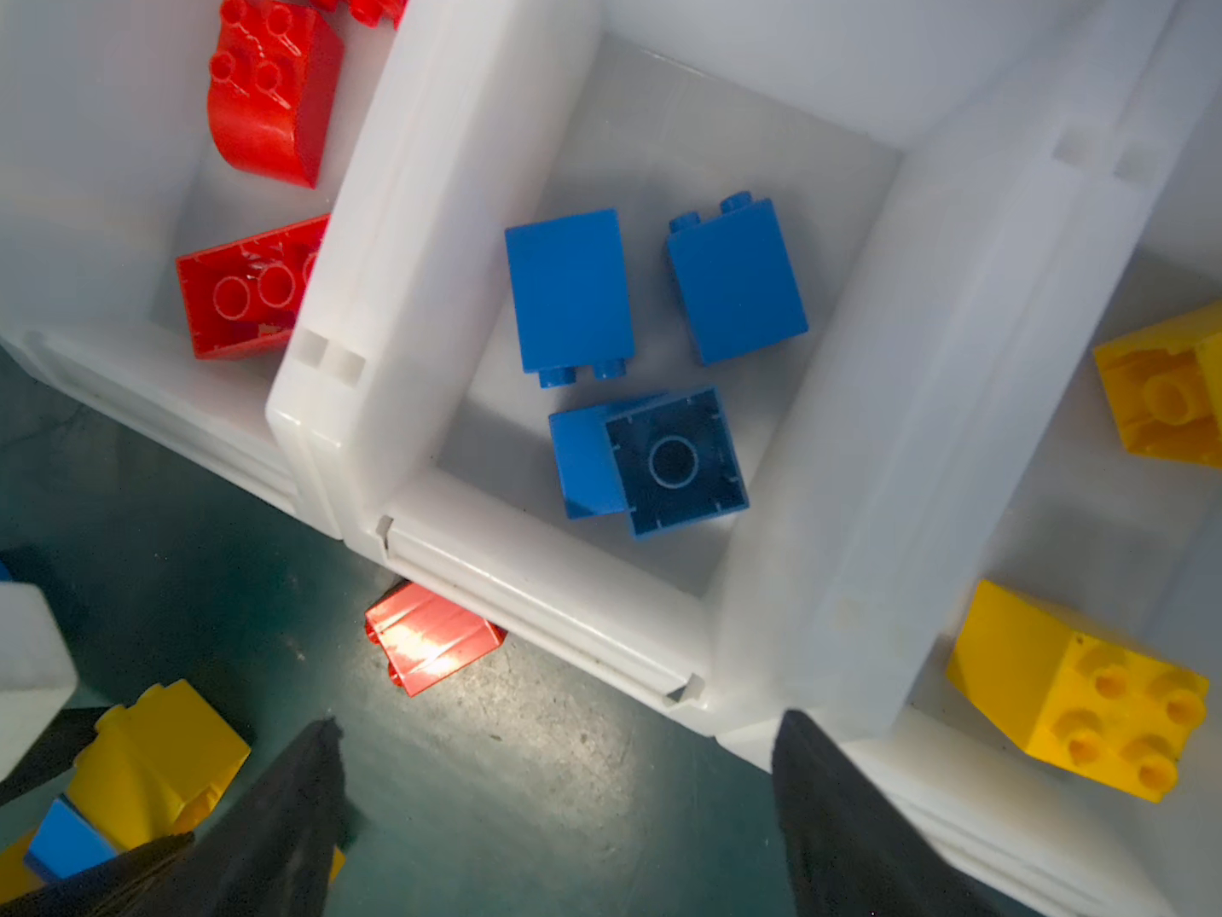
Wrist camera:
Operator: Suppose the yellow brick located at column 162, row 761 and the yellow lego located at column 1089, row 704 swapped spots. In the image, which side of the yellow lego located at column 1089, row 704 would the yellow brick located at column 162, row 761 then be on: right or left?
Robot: Right.
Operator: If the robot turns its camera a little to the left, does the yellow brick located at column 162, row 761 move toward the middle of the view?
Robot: Yes.
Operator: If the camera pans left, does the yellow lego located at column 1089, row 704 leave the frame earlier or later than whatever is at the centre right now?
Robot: Earlier.
